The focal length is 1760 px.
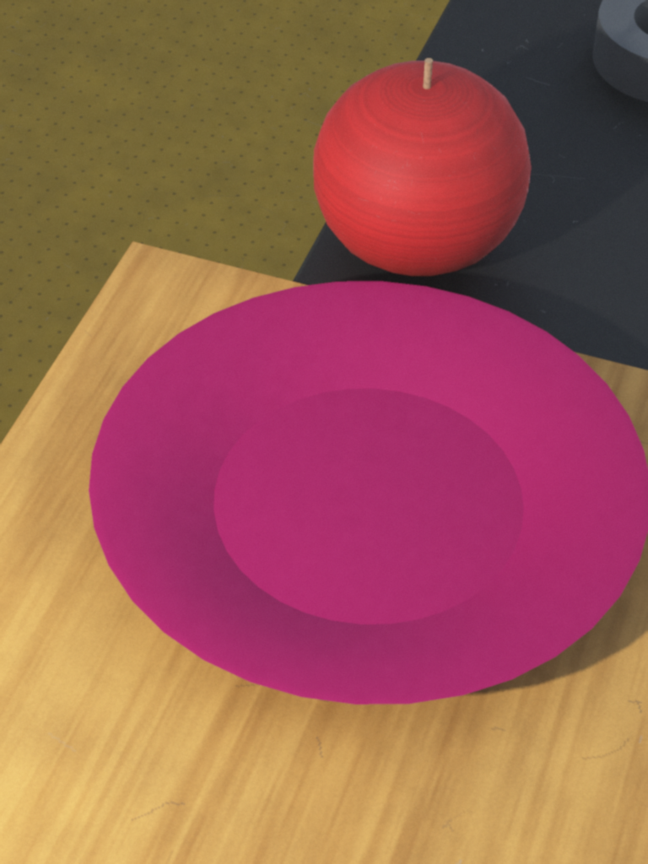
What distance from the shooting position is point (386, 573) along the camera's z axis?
1.668 feet

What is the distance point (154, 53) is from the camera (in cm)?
180.8

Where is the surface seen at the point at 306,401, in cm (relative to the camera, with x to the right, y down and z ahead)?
(-0.5, -1.0, 55.5)

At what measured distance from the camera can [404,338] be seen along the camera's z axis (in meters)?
0.564

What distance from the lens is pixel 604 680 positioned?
48.9 centimetres

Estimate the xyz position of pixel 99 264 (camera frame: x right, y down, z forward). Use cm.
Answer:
(-20.2, -15.1, 158.7)

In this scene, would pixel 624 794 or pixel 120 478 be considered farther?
pixel 120 478

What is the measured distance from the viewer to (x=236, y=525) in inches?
20.47

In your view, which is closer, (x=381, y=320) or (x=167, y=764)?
(x=167, y=764)

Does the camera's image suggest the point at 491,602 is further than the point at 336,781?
Yes

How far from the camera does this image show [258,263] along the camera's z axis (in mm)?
1591

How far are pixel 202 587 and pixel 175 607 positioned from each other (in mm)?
13

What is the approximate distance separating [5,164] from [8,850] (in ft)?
4.274

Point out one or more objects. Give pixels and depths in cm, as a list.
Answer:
- plate (369, 493): 52.9 cm

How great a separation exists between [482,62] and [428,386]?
0.186m

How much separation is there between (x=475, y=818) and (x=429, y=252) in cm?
19.4

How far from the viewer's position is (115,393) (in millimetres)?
562

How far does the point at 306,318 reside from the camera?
1.857ft
